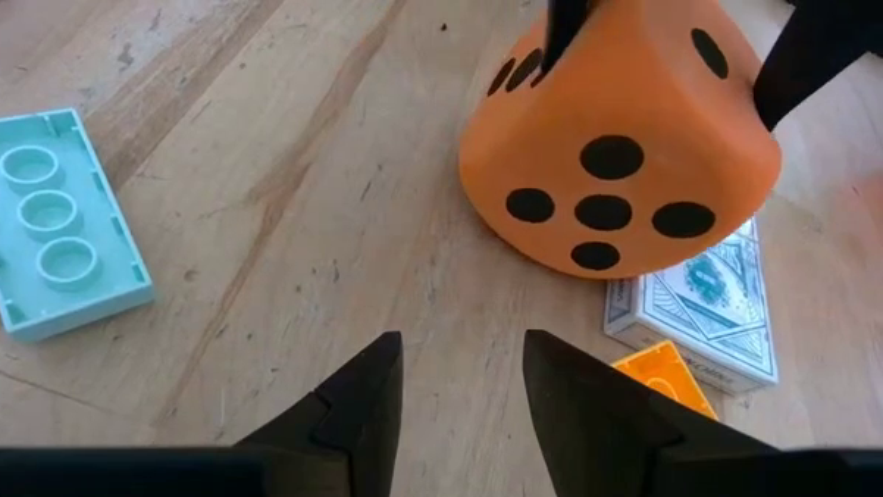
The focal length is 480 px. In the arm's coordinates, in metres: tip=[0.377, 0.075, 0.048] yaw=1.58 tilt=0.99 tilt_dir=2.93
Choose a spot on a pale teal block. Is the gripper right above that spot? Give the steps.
Pale teal block: at (62, 259)
Spot straight below the gripper: (402, 408)
Offset right in the picture ≈ -0.097 m
Offset up in the picture ≈ 0.025 m
Picture right, in the arm's axes = (cos(yaw), sin(yaw)) = (cos(1.58), sin(1.58)) = (-0.009, 1.000)
Picture up, in the arm's axes = (-sin(yaw), cos(yaw)) = (-1.000, -0.009)
Move = offset right × picture right + offset up × picture up = -0.097 × (-0.009, 1.000) + 0.025 × (-1.000, -0.009) = (-0.024, -0.097) m
Target = tip + move = (0.377, 0.075) + (-0.024, -0.097) = (0.353, -0.022) m
Length of the move = √((-0.024)² + (-0.097)²) = 0.100 m
Lined up (within 0.02 m)? 0.100 ≥ 0.02, so no
